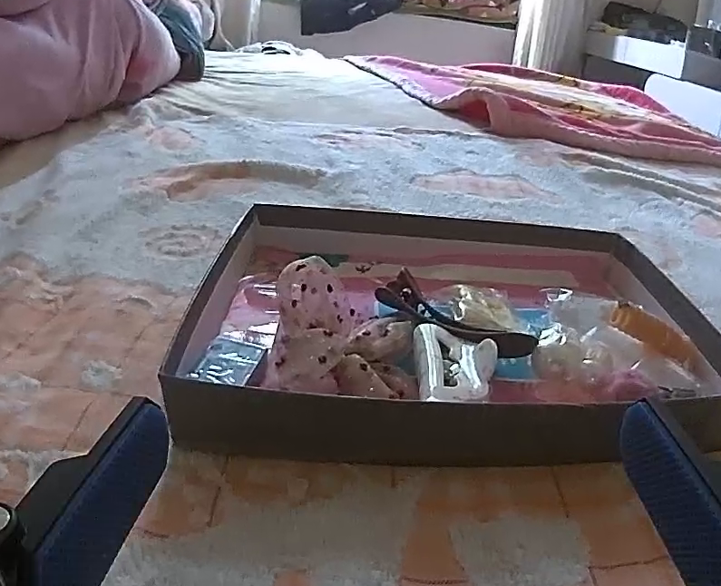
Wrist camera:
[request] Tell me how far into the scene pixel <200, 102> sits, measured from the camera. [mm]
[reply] 921 mm
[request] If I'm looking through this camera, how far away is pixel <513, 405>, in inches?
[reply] 8.9 in
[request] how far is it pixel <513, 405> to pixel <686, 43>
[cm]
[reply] 291.8 cm
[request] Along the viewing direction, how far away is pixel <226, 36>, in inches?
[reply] 94.8 in
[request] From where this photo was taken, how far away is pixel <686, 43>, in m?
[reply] 2.295 m
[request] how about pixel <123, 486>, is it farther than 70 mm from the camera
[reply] Yes
